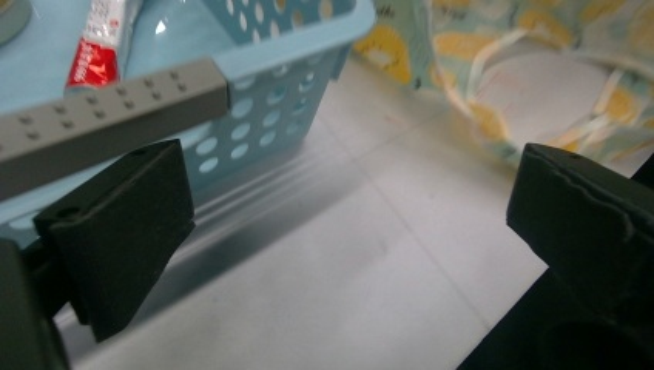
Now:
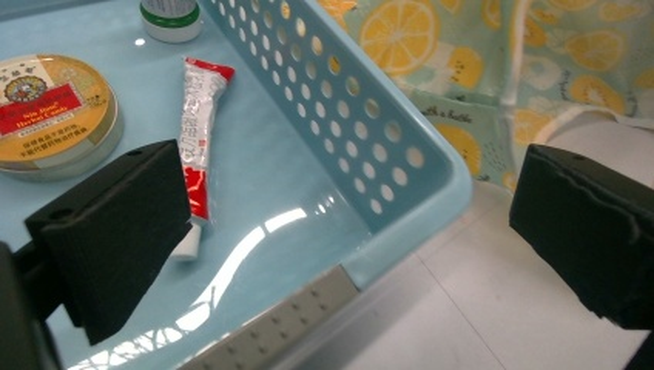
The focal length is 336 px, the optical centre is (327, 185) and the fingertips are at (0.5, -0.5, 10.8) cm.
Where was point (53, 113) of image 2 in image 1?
out of view
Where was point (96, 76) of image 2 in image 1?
out of view
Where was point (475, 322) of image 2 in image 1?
[406, 217]
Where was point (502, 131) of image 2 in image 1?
[421, 20]
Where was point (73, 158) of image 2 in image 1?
out of view
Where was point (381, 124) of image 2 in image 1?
out of view
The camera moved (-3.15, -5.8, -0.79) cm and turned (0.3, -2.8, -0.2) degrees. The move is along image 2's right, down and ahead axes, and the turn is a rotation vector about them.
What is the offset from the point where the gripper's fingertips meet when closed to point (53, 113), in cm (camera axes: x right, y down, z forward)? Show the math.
Match in image 1: out of view, so can't triangulate
Depth by eye: about 17.0 cm
Right of the camera = (x - centre x) * depth / focal length = (53 - 327) * 17.0 / 336 = -13.9 cm
Down from the camera = (y - centre y) * depth / focal length = (113 - 185) * 17.0 / 336 = -3.6 cm
Offset = (right, down, depth) - fingertips = (-13.9, -3.6, 17.0) - (0.5, -0.5, 10.8) = (-14.4, -3.1, 6.2) cm
Between the fingers? no
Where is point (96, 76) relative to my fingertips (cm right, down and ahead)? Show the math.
Match in image 1: out of view, so can't triangulate
Depth by eye: about 18.4 cm
Right of the camera: about -12.8 cm
Down from the camera: about -6.0 cm
Offset = (right, down, depth) - fingertips = (-12.8, -6.0, 18.4) - (0.5, -0.5, 10.8) = (-13.3, -5.5, 7.6) cm
Between the fingers? no
